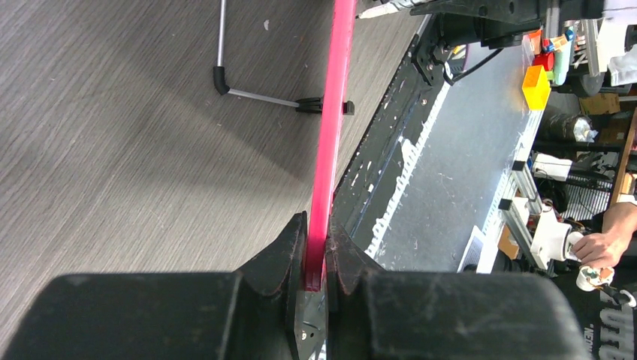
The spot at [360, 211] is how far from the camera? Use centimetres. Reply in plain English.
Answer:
Its depth is about 46.5 cm.
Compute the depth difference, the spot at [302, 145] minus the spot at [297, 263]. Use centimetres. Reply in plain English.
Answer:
29.7 cm behind.
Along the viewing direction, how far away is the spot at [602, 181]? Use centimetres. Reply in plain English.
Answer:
It's about 311.7 cm away.
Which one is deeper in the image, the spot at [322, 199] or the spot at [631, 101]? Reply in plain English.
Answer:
The spot at [631, 101] is further.
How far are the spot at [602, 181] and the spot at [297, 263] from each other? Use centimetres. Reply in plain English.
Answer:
That's roughly 410.2 cm.
